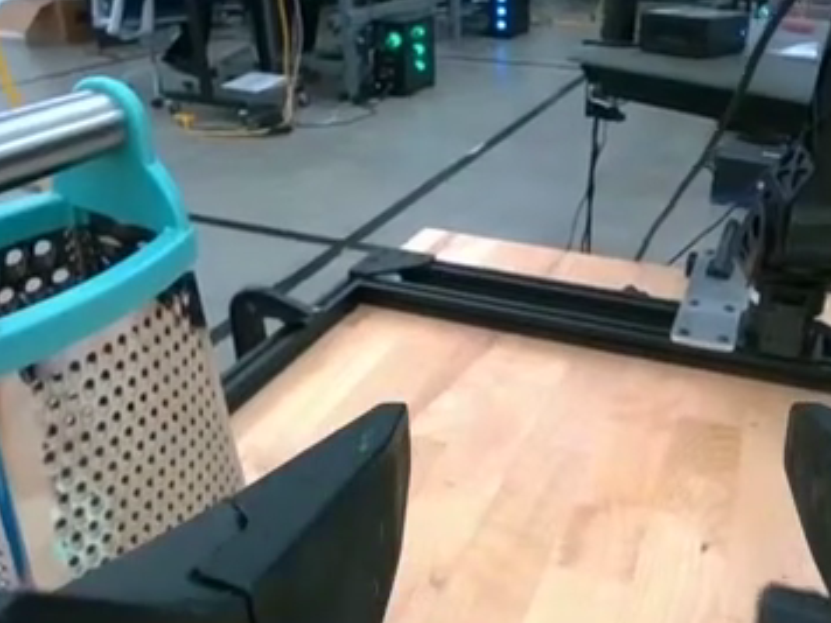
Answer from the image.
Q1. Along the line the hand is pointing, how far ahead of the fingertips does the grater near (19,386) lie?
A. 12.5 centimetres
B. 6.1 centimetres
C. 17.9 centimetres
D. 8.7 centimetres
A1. A

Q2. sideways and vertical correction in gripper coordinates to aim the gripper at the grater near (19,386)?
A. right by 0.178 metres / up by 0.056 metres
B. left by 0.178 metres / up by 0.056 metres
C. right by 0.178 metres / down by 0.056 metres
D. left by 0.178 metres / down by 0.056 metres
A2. D

